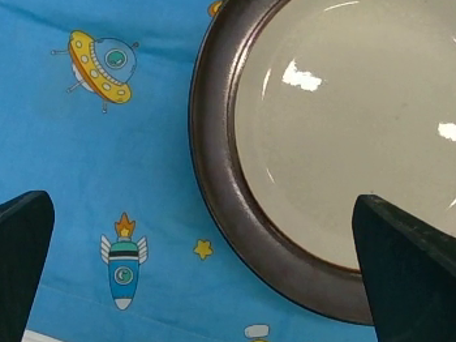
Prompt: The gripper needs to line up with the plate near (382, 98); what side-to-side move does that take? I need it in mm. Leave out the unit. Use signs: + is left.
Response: -103

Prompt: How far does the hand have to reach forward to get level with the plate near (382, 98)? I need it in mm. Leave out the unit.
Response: 138

